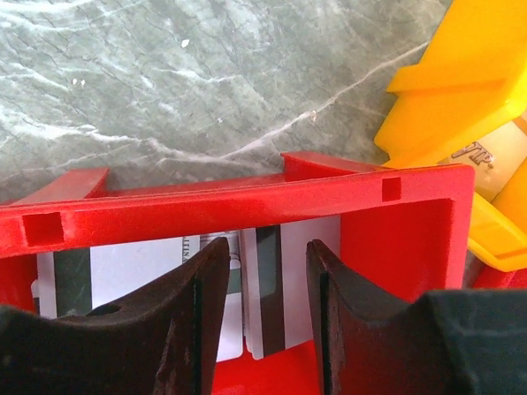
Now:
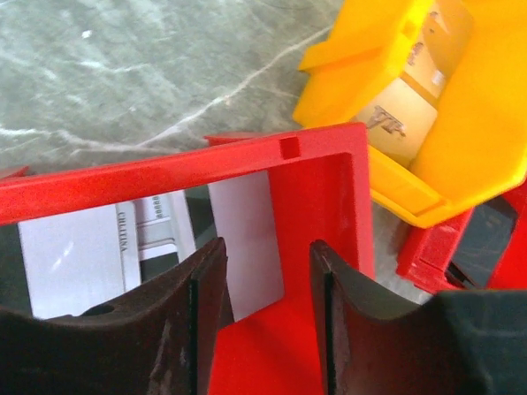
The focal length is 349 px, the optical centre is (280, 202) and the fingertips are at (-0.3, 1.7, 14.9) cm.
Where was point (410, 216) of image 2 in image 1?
[491, 257]
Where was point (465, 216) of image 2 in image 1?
out of view
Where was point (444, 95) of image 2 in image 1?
out of view
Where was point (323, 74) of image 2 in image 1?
[419, 96]
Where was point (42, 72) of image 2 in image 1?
[139, 80]
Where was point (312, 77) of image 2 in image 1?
[404, 97]
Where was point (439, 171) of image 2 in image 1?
out of view
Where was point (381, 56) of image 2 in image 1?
[501, 92]
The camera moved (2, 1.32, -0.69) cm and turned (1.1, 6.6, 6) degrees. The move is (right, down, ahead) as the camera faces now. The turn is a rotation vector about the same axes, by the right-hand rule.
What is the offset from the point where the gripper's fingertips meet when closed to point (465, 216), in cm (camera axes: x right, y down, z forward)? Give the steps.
Match in image 1: out of view, so can't triangulate
Estimated depth ~ 23.1 cm
Right of the camera ~ 12.4 cm
Down from the camera ~ 1.0 cm
Offset = (right, down, depth) - fingertips = (12.4, 1.0, 23.1) - (-0.3, 1.7, 14.9) = (12.7, -0.7, 8.2) cm
If I closed now, would that point be between the fingertips? no
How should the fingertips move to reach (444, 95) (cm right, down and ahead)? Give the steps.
Match in image 1: out of view, so can't triangulate
Estimated depth ~ 24.3 cm
Right of the camera = (x - centre x) * depth / focal length = (444 - 280) * 24.3 / 349 = 11.4 cm
Down from the camera = (y - centre y) * depth / focal length = (95 - 202) * 24.3 / 349 = -7.5 cm
Offset = (right, down, depth) - fingertips = (11.4, -7.5, 24.3) - (-0.3, 1.7, 14.9) = (11.7, -9.2, 9.4) cm
If I closed now, would that point be between the fingertips? no
